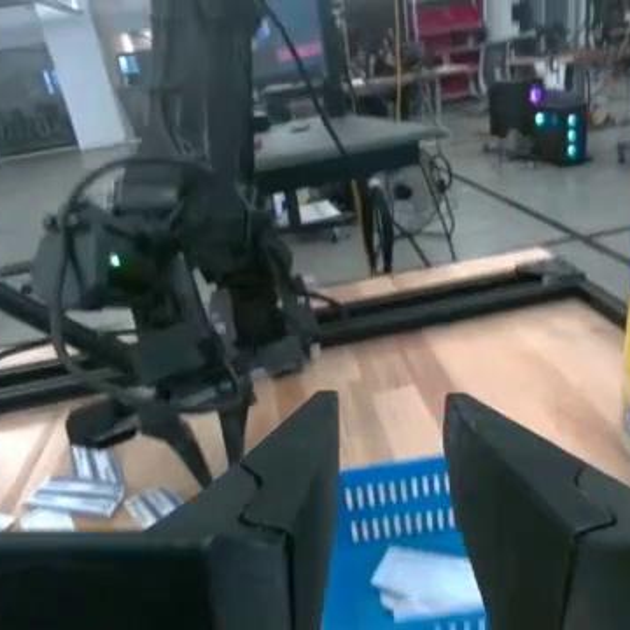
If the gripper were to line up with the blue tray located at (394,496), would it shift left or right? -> Right.
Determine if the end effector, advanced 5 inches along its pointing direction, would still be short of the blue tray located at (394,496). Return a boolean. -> True
